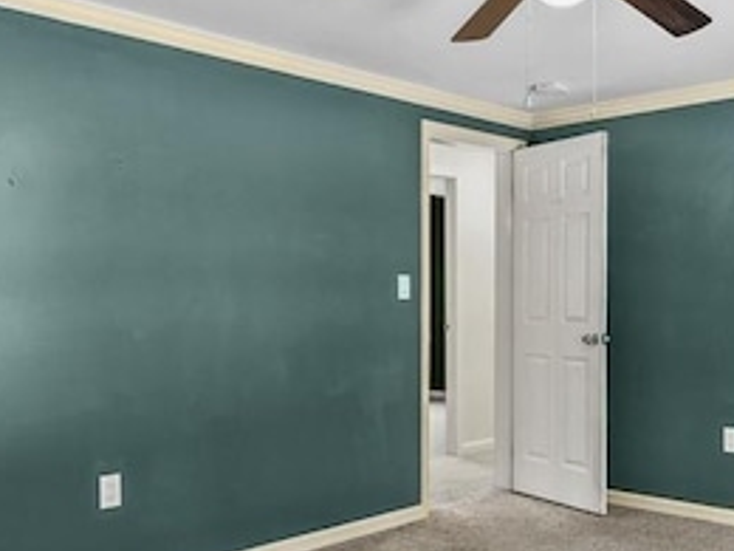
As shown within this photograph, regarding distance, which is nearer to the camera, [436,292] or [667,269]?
[667,269]

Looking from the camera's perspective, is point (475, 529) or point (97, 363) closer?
point (97, 363)

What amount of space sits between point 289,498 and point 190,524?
50 cm

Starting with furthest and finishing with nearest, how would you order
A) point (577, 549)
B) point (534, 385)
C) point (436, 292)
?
1. point (436, 292)
2. point (534, 385)
3. point (577, 549)

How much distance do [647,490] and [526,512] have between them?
68 centimetres

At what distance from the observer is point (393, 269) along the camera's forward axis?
4.84m

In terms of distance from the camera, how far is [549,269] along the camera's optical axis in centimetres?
517

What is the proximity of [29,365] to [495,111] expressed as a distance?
9.39ft

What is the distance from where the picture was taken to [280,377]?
172 inches

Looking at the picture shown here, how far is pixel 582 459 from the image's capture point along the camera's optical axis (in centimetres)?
495

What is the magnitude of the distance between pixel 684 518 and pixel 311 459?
1943mm

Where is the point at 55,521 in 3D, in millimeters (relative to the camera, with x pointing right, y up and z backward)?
(-1101, -887, -3661)

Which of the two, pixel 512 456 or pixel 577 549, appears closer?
pixel 577 549

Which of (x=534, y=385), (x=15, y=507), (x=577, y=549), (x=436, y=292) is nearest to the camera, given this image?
(x=15, y=507)

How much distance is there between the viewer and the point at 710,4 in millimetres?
3402

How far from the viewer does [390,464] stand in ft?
15.7

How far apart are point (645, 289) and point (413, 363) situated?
1.31m

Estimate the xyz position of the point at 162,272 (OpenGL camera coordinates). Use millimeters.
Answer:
(-788, 8, -3977)

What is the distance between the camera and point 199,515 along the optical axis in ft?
13.3

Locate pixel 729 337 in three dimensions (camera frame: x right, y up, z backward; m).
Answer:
(1.84, -0.32, -4.70)

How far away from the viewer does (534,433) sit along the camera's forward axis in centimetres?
528

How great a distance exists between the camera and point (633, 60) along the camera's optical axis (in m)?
4.31

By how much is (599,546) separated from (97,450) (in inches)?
86.1
